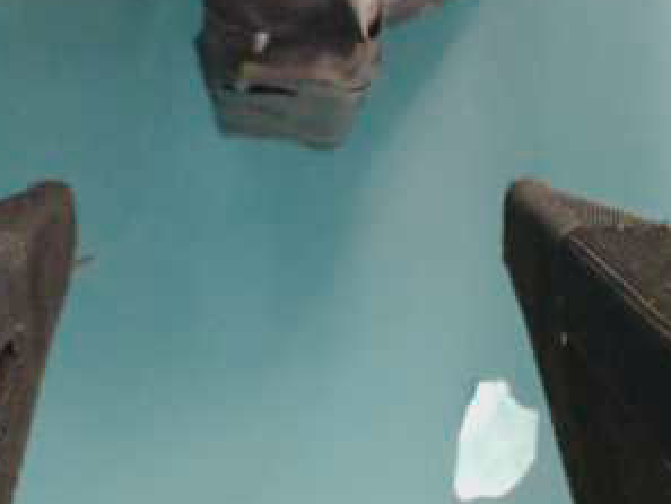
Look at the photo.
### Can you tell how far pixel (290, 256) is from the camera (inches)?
About 9 in

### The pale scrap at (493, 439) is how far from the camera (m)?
About 0.22 m

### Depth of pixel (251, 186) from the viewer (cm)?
About 22 cm

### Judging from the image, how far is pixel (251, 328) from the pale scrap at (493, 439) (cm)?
About 4 cm

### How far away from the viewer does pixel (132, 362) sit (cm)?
About 22 cm

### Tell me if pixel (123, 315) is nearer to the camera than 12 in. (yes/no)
Yes

